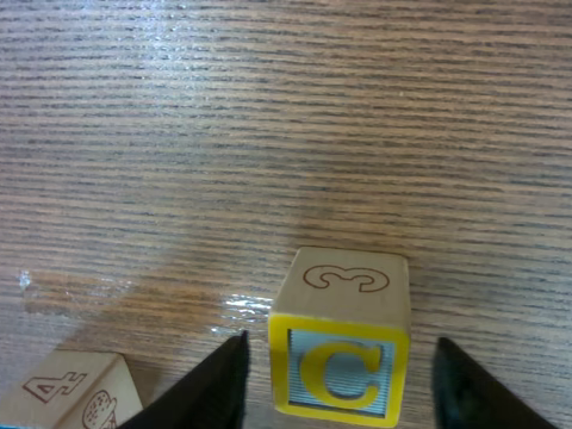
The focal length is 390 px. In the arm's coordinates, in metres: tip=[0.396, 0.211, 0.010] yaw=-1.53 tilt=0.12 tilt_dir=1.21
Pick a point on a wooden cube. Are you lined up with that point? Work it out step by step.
Wooden cube: at (340, 311)
Spot straight below the gripper: (339, 355)
Error right in the picture ≈ 0.001 m
Error up in the picture ≈ 0.019 m
Picture right, in the arm's axes = (cos(yaw), sin(yaw)) = (cos(-1.53), sin(-1.53)) = (0.041, -0.999)
Picture up, in the arm's axes = (-sin(yaw), cos(yaw)) = (0.999, 0.041)
Move = error right × picture right + error up × picture up = 0.001 × (0.041, -0.999) + 0.019 × (0.999, 0.041) = (0.019, 0.000) m
Goal = tip + move = (0.396, 0.211) + (0.019, 0.000) = (0.415, 0.211) m
Length of the move = √(0.019² + 0.000²) = 0.019 m
Lined up (within 0.02 m)? 0.019 < 0.02, so yes
